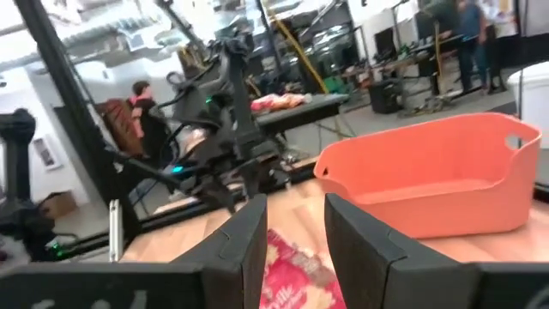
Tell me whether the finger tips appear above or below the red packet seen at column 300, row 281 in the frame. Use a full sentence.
In the frame, the finger tips are above the red packet seen at column 300, row 281.
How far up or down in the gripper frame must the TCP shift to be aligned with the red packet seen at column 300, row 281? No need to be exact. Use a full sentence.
For the arm to point straight at the red packet seen at column 300, row 281, its up/down shift in gripper coordinates is 0.21 m down.
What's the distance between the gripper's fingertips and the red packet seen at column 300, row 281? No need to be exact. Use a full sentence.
The distance separating the red packet seen at column 300, row 281 from the fingertips is 0.28 m.
